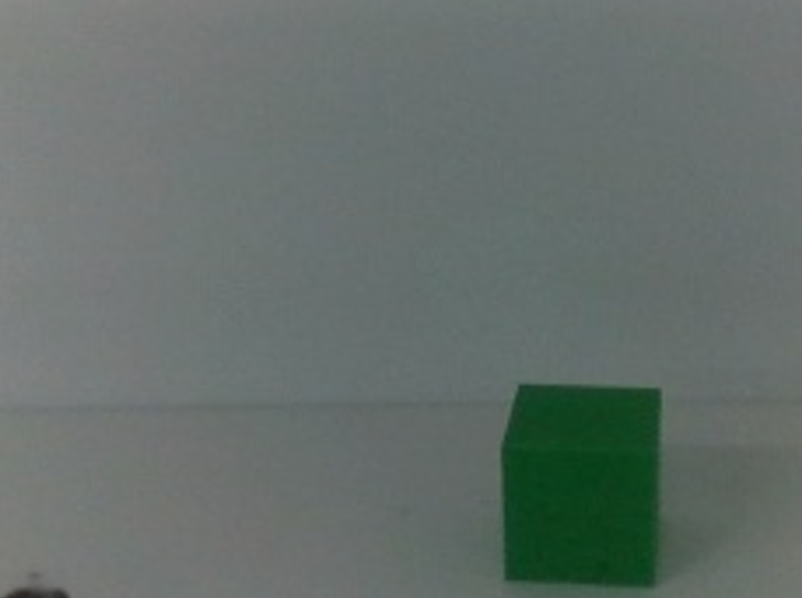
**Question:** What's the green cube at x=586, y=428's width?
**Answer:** 5.1 cm

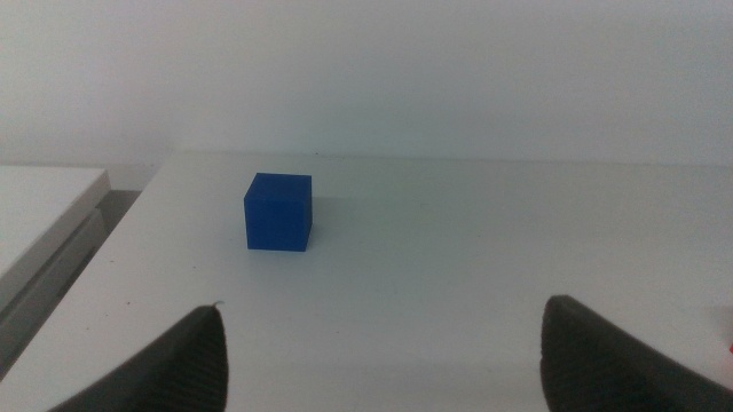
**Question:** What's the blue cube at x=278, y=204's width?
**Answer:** 5.6 cm

